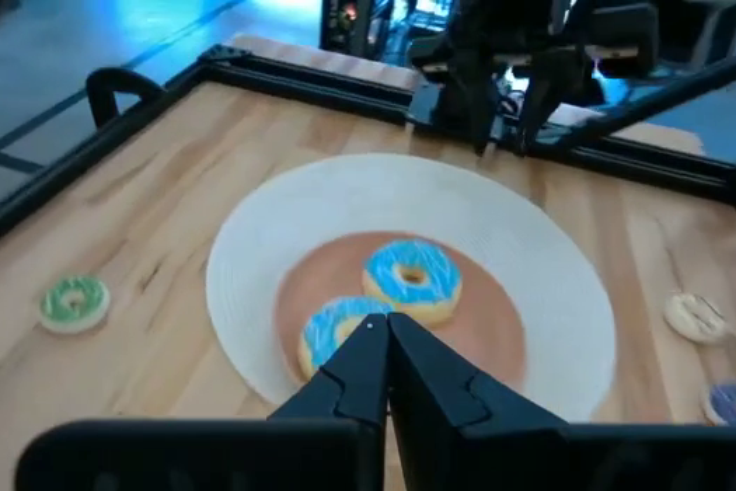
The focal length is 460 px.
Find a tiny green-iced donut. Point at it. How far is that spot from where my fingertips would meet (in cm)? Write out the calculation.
Where the fingertips would meet: pixel (390, 336), depth ≈ 11.0 cm
Tiny green-iced donut: pixel (75, 302), depth ≈ 34.4 cm
Ahead = object depth - fingertip depth = 34.4 - 11.0 = 23.4 cm
Right of the fingertips ≈ -21.8 cm
Down from the fingertips ≈ 1.6 cm
Straight-line distance = √(ahead² + right² + down²) = √(23.4² + (-21.8)² + 1.6²) = 32.0 cm
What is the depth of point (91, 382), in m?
0.32
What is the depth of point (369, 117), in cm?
64.0
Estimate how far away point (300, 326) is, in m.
0.35
